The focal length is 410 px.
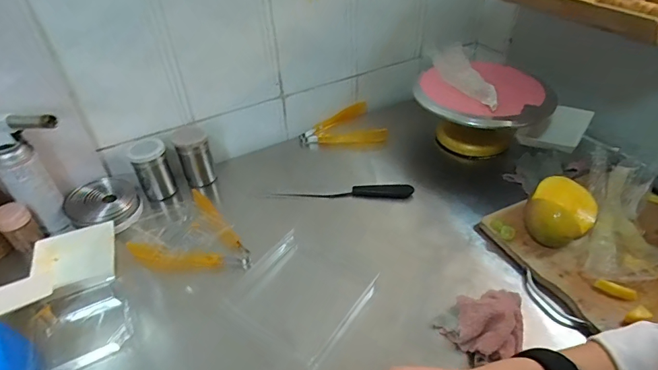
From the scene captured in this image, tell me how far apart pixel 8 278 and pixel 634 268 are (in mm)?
1075

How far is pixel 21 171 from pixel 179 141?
0.822 feet

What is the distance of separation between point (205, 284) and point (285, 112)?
432mm

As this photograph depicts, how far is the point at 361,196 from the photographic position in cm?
81.1

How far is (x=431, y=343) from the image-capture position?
57.6 centimetres

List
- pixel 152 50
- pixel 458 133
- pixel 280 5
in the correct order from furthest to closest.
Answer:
pixel 458 133
pixel 280 5
pixel 152 50

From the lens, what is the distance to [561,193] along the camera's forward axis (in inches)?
26.25

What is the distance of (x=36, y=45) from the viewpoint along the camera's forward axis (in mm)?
657

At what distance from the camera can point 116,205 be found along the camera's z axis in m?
0.781

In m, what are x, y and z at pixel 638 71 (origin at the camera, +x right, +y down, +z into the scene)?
(0.599, -0.219, 0.782)

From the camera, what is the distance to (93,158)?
0.789m

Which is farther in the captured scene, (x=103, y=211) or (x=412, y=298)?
(x=103, y=211)

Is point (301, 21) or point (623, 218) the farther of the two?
point (301, 21)

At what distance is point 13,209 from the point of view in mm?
712

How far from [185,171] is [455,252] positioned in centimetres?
54.9

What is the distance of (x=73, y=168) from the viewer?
0.776 meters

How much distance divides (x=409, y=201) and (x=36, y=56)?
0.672 meters

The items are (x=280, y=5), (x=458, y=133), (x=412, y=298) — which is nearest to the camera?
(x=412, y=298)

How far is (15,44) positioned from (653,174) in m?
1.050

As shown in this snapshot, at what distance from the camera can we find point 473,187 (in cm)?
84.6

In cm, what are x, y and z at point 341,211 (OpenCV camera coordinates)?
(2.4, 4.9, 76.7)

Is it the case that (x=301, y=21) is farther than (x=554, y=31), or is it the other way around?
(x=301, y=21)

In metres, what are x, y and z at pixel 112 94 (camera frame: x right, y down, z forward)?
(-0.386, -0.161, 0.752)
